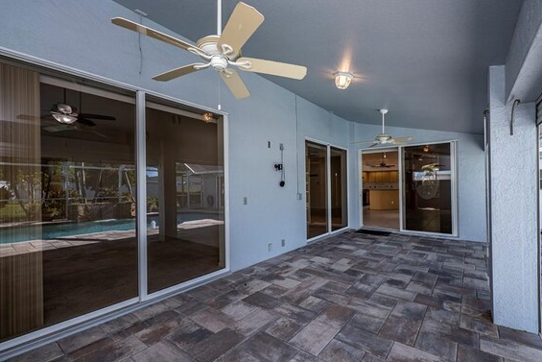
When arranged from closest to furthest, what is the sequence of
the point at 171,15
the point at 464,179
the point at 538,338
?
the point at 538,338 → the point at 171,15 → the point at 464,179

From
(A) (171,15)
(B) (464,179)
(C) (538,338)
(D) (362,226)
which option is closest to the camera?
(C) (538,338)

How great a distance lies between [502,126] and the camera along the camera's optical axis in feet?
6.91

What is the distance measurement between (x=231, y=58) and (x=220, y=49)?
0.45 feet

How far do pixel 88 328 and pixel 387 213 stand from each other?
9616 mm

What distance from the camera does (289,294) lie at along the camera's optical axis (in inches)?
111

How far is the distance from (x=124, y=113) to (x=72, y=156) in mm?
889

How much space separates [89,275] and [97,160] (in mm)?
1540

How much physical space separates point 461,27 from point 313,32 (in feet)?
4.02

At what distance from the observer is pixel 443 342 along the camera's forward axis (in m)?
1.90

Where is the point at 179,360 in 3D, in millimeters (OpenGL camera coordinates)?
(-660, -1311, -1811)

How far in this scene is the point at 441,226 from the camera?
552 cm

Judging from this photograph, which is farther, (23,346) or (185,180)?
(185,180)

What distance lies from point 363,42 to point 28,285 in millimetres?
3669

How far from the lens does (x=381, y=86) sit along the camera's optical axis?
3.50 meters

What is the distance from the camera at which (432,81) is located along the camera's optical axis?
9.94 feet

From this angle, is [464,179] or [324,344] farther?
[464,179]

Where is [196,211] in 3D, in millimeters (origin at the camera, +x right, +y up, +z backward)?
(-1334, -560, -4512)

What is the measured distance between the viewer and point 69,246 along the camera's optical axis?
4235mm

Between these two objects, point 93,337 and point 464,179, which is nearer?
point 93,337

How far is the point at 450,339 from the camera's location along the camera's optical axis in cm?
193

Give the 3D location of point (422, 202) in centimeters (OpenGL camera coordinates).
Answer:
(367, -52, -582)

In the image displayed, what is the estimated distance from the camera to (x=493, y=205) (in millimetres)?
2128
